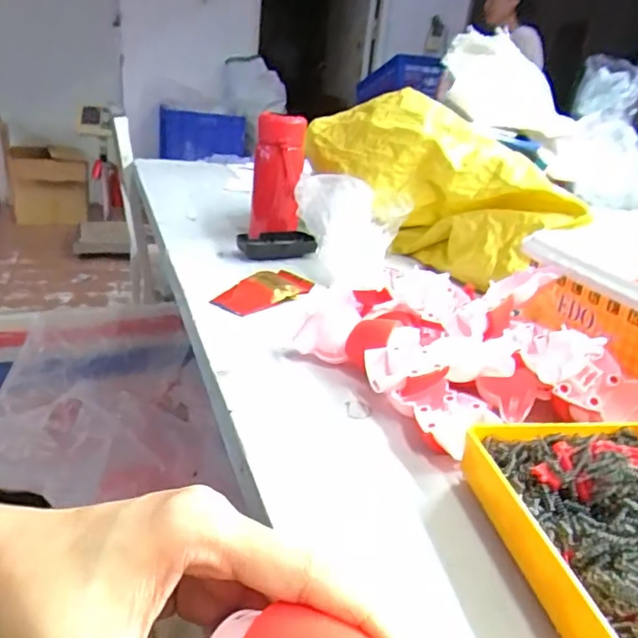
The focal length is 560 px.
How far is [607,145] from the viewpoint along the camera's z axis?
4.934 ft

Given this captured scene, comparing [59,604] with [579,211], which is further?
[579,211]

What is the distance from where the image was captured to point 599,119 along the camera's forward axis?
148.5 centimetres

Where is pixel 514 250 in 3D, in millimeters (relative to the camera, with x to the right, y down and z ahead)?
(240, -84, 694)

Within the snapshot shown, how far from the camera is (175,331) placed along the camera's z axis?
4.565ft

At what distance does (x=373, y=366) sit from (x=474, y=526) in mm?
147

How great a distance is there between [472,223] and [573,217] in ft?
0.399

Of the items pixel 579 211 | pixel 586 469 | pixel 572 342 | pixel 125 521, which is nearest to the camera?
pixel 125 521

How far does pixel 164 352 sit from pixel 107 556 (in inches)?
48.12

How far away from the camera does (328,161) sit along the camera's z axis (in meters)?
0.845

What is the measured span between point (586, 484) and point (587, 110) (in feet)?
4.965

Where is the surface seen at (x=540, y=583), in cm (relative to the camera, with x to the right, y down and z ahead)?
(11.0, 13.1, 27.9)

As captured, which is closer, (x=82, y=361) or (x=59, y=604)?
(x=59, y=604)

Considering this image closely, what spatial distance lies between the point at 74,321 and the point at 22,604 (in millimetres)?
1227

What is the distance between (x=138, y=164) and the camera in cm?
128.8

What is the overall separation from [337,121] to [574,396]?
59.8cm

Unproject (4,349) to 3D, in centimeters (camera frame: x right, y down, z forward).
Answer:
(-70.1, 6.8, 125.6)

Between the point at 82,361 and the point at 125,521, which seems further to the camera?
the point at 82,361

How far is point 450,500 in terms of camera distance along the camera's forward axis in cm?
35.4

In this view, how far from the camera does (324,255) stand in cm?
78.1

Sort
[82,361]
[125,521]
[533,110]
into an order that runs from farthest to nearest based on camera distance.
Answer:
1. [533,110]
2. [82,361]
3. [125,521]

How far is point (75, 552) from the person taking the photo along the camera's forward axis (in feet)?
0.582

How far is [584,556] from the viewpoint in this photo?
27.4 centimetres
